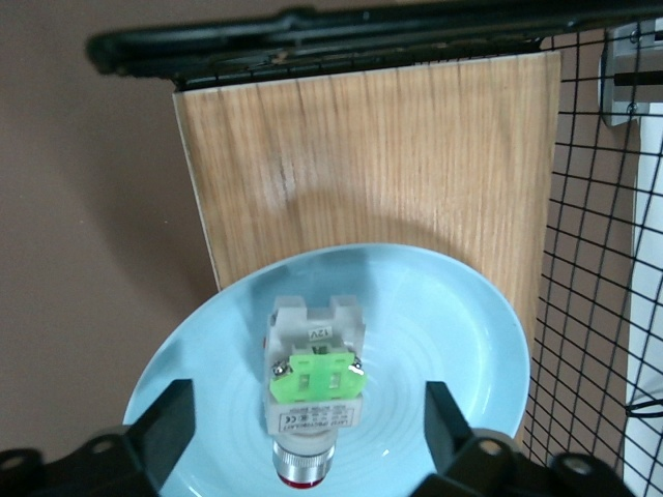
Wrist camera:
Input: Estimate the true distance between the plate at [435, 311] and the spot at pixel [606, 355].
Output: around 43.2 centimetres
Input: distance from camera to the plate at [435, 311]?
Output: around 18.2 centimetres
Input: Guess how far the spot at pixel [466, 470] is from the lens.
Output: around 9.3 centimetres
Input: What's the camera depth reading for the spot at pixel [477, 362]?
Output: around 19.9 centimetres
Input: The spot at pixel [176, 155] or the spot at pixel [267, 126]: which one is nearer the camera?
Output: the spot at pixel [267, 126]
